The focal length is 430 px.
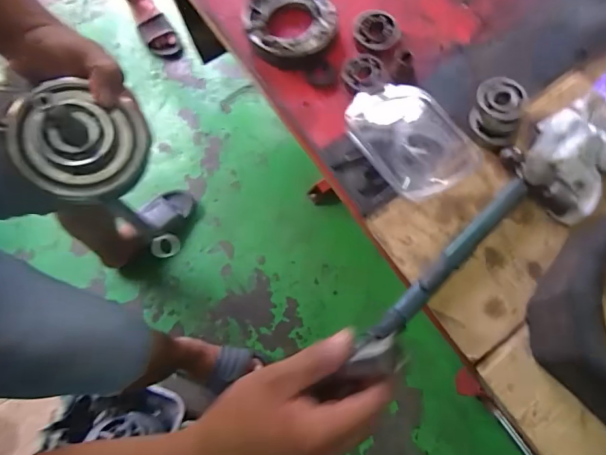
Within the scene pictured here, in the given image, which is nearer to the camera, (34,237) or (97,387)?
(97,387)

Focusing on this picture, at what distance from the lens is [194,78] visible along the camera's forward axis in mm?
1387

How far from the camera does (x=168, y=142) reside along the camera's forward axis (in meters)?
1.318

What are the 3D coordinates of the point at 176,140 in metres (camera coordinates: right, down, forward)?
(-0.374, -0.261, 1.324)

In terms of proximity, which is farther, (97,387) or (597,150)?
(97,387)

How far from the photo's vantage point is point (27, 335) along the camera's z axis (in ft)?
1.886

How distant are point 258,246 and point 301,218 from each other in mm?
142

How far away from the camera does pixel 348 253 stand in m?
1.160

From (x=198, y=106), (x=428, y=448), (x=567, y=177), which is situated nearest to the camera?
(x=567, y=177)

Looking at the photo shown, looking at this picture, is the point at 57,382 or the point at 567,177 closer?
the point at 567,177

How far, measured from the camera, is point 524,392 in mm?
428

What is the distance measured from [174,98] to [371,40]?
3.114ft

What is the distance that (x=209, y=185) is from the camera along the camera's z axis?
128.5cm

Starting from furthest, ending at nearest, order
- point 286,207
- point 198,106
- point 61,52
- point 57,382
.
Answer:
point 198,106 → point 286,207 → point 57,382 → point 61,52

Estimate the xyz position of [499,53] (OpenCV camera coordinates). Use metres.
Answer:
(0.264, -0.235, 0.559)

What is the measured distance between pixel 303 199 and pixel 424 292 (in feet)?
2.659

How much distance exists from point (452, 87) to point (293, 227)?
72.5 cm

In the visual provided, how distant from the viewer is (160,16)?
140.3 centimetres

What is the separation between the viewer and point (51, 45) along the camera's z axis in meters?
0.380

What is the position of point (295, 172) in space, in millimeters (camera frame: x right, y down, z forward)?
(-19, -157, 1249)

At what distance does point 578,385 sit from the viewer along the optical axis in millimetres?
394

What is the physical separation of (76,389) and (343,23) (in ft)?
2.123

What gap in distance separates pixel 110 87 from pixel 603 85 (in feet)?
1.832
